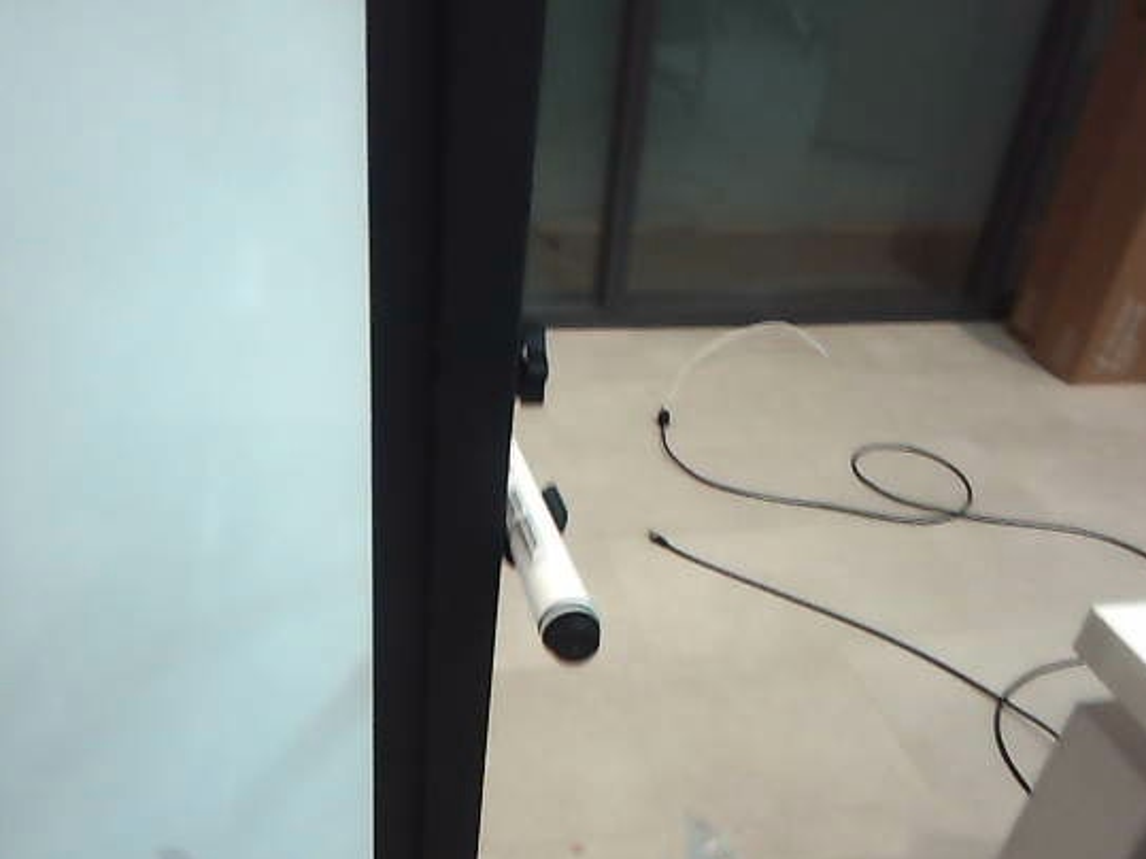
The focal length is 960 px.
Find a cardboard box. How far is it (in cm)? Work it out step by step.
Position in the image: (1108, 307)
Edge pixels: (1108, 47), (1108, 379)
Size in the image = 379 - 47 = 332 px
Physical size ≈ 75.8 cm
Depth = focal length · physical size / size in the image = 960 · 75.8 / 332 = 219.2 cm
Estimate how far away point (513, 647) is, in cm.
145.7
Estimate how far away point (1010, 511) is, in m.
1.904
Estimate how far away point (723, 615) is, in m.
1.562
